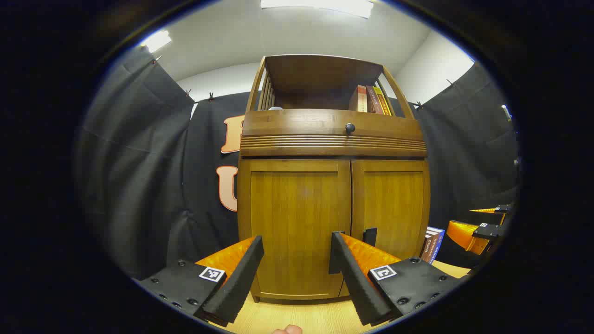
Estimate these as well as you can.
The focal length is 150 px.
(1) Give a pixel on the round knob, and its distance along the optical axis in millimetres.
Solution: (349, 127), 360 mm
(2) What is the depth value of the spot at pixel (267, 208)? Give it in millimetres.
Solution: 350
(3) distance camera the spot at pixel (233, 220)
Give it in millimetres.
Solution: 849
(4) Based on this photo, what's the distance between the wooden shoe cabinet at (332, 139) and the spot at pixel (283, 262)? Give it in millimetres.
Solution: 399
